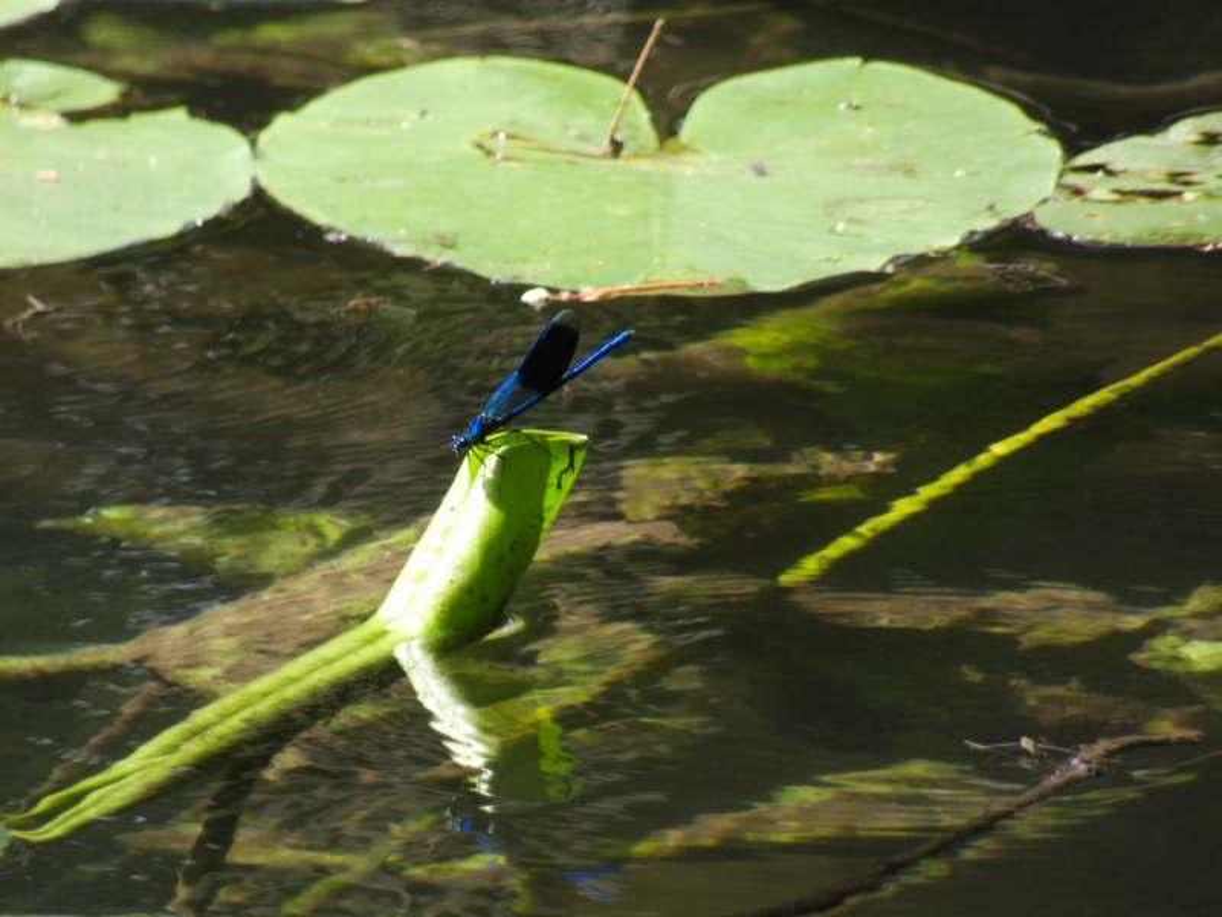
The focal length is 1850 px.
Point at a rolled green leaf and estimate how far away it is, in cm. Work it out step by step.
Location: (483, 540)
Edges: (413, 641), (556, 433)
Size in pixels = √((556 - 413)² + (641 - 433)²) = 252 px
Physical size ≈ 4.5 cm
Distance = focal length × physical size / size in pixels = 1850 × 4.5 / 252 = 33.0 cm
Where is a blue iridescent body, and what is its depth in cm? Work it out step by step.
Location: (535, 378)
Edges: (454, 450), (631, 332)
Size in pixels = √((631 - 454)² + (450 - 332)²) = 213 px
Physical size ≈ 4.2 cm
Distance = focal length × physical size / size in pixels = 1850 × 4.2 / 213 = 36.5 cm
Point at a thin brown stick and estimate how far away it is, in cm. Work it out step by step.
Location: (630, 291)
Edges: (549, 298), (720, 281)
Size in pixels = √((720 - 549)² + (298 - 281)²) = 172 px
Physical size ≈ 4.5 cm
Distance = focal length × physical size / size in pixels = 1850 × 4.5 / 172 = 48.4 cm
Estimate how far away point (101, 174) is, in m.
0.548
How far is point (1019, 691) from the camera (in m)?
0.330
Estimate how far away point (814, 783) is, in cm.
31.2
